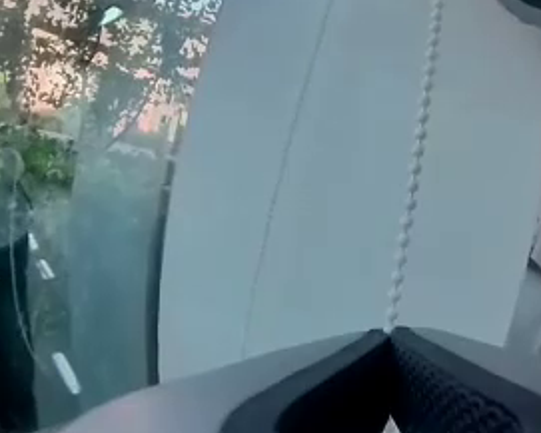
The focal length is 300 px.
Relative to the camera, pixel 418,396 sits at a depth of 7.7 centimetres.
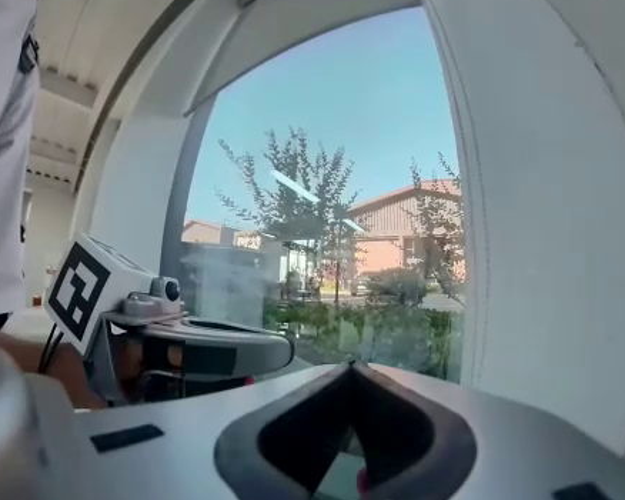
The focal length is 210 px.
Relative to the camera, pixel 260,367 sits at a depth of 14.6 centimetres.
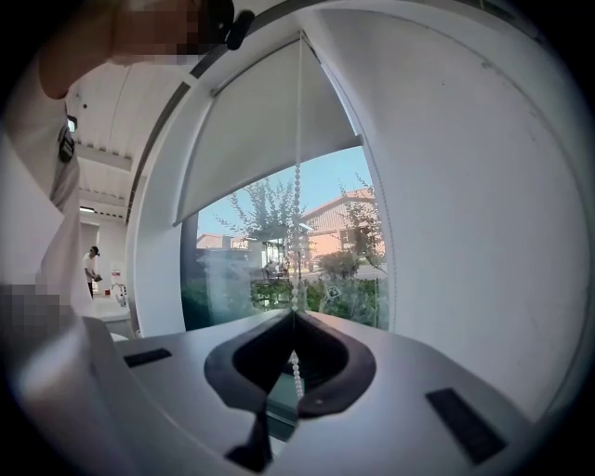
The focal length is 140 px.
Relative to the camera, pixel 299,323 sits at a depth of 9.0 centimetres.
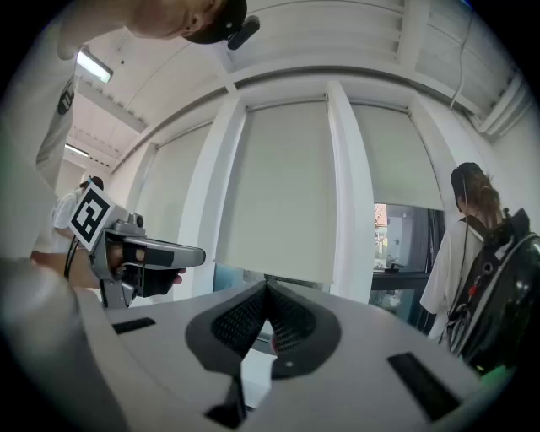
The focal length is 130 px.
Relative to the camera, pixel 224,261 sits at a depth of 76.6 centimetres.
